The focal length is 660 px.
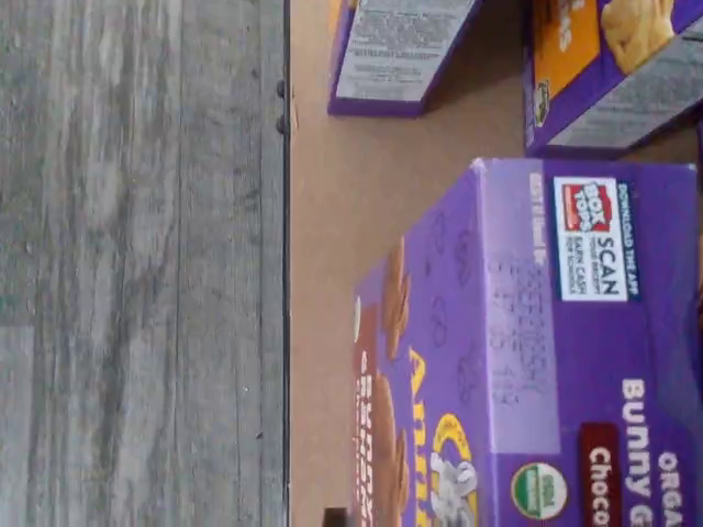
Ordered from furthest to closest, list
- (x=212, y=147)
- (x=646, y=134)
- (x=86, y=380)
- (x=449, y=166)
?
1. (x=212, y=147)
2. (x=86, y=380)
3. (x=449, y=166)
4. (x=646, y=134)

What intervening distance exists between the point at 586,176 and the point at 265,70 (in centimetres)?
31.7

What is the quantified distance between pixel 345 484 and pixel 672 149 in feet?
0.801

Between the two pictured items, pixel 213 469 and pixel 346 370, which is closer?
pixel 346 370

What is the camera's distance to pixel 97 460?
364 mm

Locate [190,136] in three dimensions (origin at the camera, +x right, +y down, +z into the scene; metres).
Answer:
(-0.102, -0.083, 0.398)

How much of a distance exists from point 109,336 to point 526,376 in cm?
30.5

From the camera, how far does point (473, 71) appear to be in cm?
35.1

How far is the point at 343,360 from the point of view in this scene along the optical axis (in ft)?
1.053

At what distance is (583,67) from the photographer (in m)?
0.282

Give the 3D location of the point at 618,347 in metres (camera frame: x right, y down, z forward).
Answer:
(0.048, 0.013, 0.124)

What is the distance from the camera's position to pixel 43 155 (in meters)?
0.385

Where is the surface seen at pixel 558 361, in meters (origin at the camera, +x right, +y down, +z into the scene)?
(0.037, 0.016, 0.123)

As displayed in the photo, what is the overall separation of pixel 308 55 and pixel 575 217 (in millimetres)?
248

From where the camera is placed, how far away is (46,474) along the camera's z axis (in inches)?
14.13

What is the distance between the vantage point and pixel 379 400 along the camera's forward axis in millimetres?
230

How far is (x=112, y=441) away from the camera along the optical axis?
36.6cm

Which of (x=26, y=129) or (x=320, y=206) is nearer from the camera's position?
(x=320, y=206)

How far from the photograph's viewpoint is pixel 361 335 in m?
0.271

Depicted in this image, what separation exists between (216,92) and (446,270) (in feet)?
0.969

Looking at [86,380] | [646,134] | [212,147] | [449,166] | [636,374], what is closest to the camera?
[636,374]

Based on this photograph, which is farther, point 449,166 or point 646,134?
point 449,166

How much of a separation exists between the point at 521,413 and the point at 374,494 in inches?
5.05
